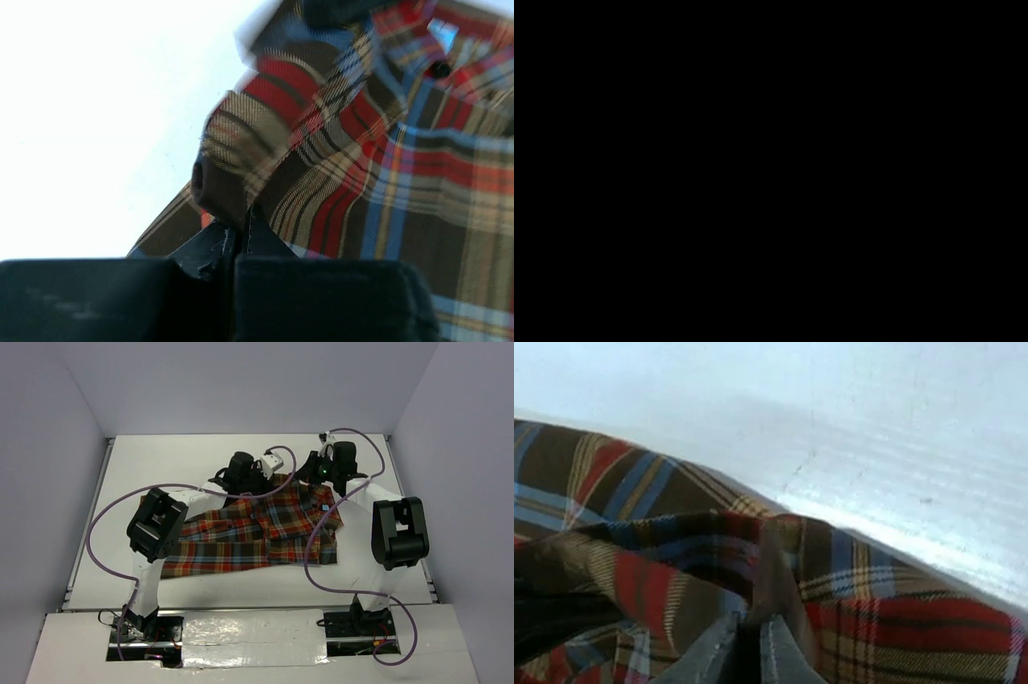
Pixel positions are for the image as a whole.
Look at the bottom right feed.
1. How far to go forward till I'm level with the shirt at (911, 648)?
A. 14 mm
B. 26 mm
B.
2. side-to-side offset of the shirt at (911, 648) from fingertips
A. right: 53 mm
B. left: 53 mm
A.
